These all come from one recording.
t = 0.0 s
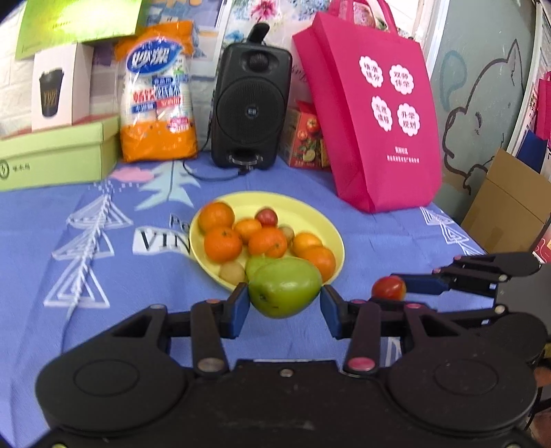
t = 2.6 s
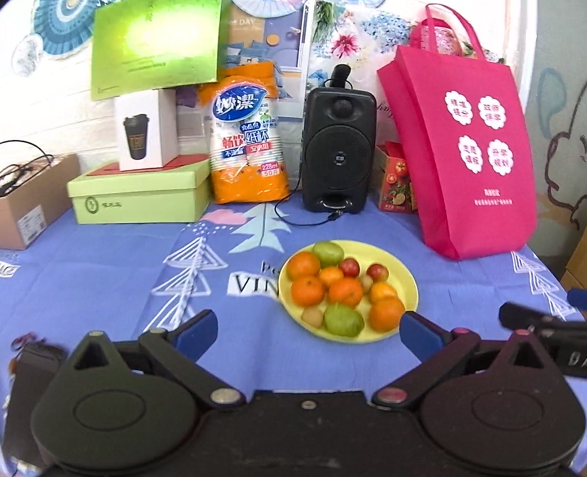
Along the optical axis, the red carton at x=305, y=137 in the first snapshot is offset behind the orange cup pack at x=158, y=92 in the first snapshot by 11 cm.
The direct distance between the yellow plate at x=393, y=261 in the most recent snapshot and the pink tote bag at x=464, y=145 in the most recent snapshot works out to 26 cm.
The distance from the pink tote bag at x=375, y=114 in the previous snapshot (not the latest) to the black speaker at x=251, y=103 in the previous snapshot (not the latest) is 22 cm.
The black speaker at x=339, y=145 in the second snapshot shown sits 46 cm from the camera.
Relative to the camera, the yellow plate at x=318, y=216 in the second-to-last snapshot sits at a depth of 35 cm.
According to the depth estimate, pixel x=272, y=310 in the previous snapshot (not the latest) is 14 cm from the camera.
